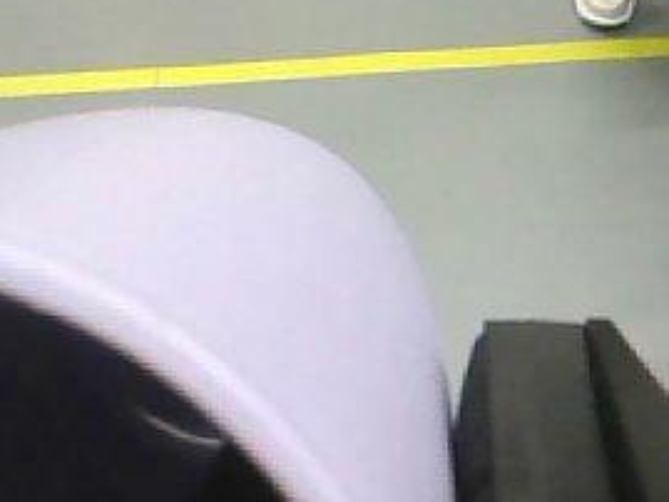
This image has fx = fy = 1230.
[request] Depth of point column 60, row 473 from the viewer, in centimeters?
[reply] 15.7 cm
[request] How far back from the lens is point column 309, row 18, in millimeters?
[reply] 2198 mm
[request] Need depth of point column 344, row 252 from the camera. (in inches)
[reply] 4.4 in
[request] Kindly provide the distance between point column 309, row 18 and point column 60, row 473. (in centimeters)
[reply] 208.9 cm
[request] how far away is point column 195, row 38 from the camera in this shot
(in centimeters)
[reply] 216.4 cm
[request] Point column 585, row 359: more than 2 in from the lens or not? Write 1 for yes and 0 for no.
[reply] 1
